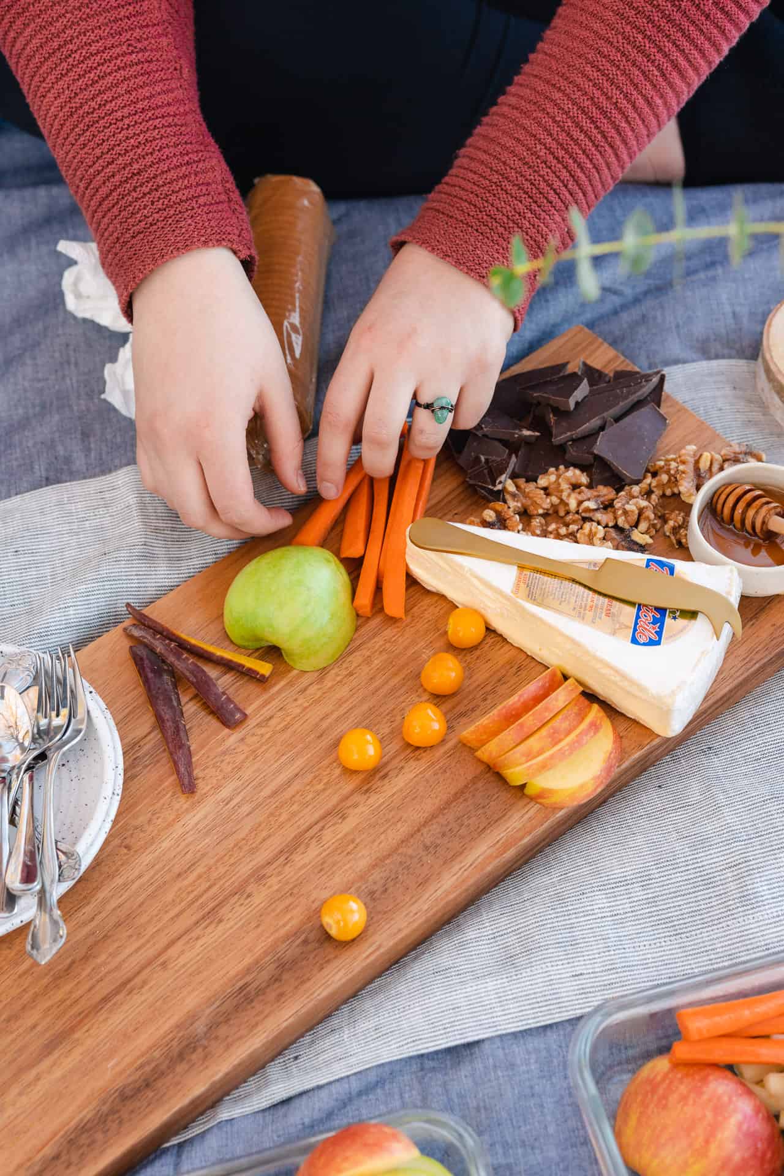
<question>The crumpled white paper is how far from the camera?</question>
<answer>roughly 91.8 cm</answer>
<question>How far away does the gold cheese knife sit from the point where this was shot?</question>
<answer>roughly 70.7 cm</answer>
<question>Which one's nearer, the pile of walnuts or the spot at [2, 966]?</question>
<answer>the spot at [2, 966]</answer>
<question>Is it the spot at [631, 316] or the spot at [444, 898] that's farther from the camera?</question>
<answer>the spot at [631, 316]</answer>
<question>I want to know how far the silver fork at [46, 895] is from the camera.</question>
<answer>roughly 61.6 cm</answer>
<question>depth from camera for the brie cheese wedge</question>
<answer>roughly 69.6 cm</answer>
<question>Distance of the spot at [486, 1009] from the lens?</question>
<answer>roughly 65.4 cm</answer>
